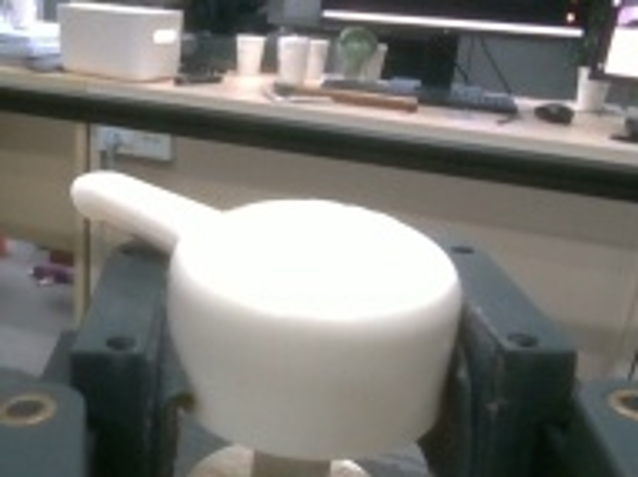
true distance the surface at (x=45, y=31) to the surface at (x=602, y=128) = 1.3 meters.
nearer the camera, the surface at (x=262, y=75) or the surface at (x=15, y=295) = The surface at (x=262, y=75).
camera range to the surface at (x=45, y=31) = 1.8 meters.
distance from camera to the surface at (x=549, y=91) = 1.9 meters.
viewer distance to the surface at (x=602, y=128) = 1.5 meters.
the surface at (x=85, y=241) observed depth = 1.6 meters.
